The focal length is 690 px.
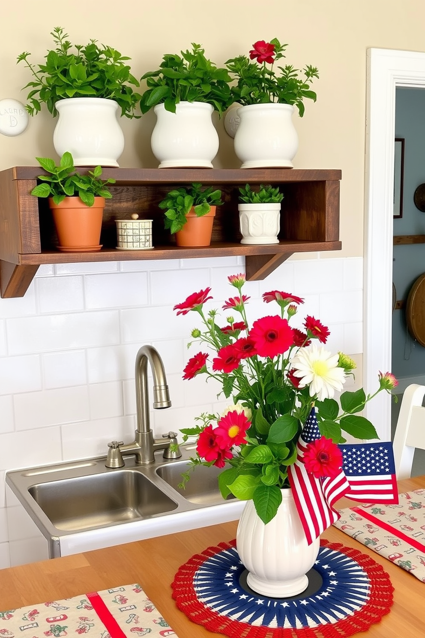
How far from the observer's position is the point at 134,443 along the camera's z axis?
79.4 inches

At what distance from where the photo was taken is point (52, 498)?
190cm

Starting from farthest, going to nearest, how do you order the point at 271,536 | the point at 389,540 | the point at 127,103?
the point at 127,103 > the point at 389,540 > the point at 271,536

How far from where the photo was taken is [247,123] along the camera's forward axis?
6.14 ft

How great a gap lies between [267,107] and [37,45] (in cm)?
63

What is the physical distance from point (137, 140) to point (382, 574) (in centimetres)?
131

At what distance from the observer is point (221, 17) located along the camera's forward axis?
2.02 meters

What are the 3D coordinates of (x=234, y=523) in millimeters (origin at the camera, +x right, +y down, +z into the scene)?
(46, 434, 1458)

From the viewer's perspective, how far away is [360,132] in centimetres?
228

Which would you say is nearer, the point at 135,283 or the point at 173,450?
the point at 173,450

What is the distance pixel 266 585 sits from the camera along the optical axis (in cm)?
115

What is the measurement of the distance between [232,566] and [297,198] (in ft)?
3.76

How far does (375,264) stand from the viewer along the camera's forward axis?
236 centimetres

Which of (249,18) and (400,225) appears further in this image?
(400,225)

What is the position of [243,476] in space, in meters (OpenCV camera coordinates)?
(0.05, 0.25, 1.07)

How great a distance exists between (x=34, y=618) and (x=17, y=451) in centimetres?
88

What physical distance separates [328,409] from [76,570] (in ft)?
1.90

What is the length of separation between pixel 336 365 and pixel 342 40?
1.52 meters

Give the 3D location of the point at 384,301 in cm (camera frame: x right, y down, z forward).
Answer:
(60, -6, 241)

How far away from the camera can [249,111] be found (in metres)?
1.86

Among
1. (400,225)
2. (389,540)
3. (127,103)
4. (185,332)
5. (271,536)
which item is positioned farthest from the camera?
(400,225)

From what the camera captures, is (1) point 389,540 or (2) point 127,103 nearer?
(1) point 389,540

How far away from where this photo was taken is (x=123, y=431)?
2072mm
